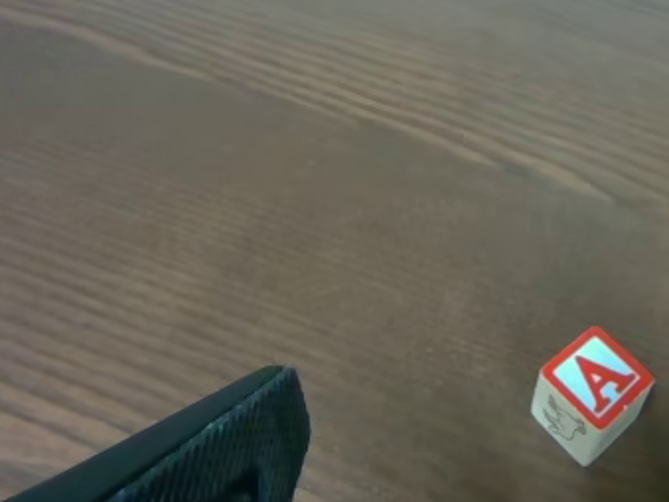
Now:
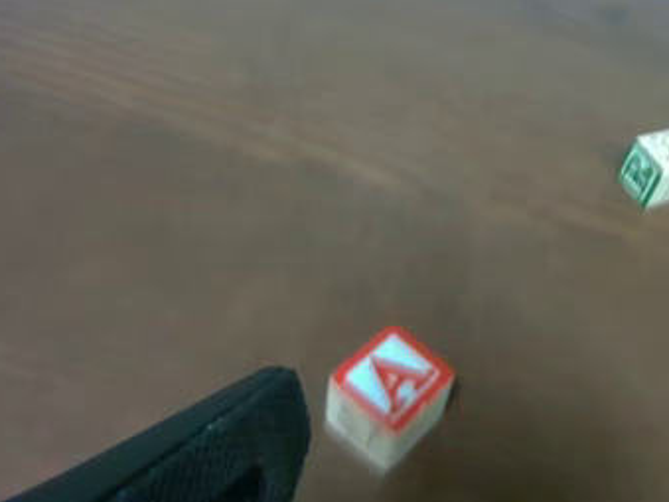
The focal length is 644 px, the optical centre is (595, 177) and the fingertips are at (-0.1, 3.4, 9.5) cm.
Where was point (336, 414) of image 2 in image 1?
[541, 407]
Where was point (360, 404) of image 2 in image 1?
[567, 400]
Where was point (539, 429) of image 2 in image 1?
out of view
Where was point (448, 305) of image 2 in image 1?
[641, 312]
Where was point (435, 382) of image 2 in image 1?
[635, 386]
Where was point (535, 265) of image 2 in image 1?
out of view
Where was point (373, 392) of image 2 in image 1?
[579, 390]
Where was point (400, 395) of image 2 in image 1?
[604, 395]
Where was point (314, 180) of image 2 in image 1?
[514, 186]
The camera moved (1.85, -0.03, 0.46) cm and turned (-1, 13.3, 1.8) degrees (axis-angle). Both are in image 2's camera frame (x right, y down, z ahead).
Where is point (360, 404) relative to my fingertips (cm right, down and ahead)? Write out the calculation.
Same point in image 1: (567, 400)
Lens distortion: small
With the camera's turn undone = (567, 400) rotated by (1, -13.3, -1.8) degrees = (421, 399)
Parallax in x = 421 − 360 = 61 px
Pixels from centre = 421 − 595 = -174 px
Depth = (focal length × move right − pixels from centre × move ahead) / parallax = (644 × 1.85 − (-174) × 0.46) / 61 = (1191.4 − (-80.04)) / 61 = 1271.44 / 61 = 20.8 cm
Right of the camera = (x − centre x) × depth / focal length = (360 − 595) × 20.8 / 644 = -7.6 cm
Down from the camera = (y − centre y) × depth / focal length = (404 − 177) × 20.8 / 644 = 7.3 cm
From the fingertips = (right, down, depth) − fingertips = (-7.6, 7.3, 20.8) − (-0.1, 3.4, 9.5) = (-7.5, 3.9, 11.3) cm
Would closing now pinch that exact spot? no
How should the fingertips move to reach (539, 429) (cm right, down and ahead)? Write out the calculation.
Same point in image 1: out of view, so can't triangulate
Depth by eye ≈ 24.7 cm
Right of the camera = (x − centre x) × depth / focal length = (539 − 595) × 24.7 / 644 = -2.1 cm
Down from the camera = (y − centre y) × depth / focal length = (429 − 177) × 24.7 / 644 = 9.7 cm
From the fingertips = (right, down, depth) − fingertips = (-2.1, 9.7, 24.7) − (-0.1, 3.4, 9.5) = (-2.0, 6.3, 15.2) cm
Would closing now pinch that exact spot? no
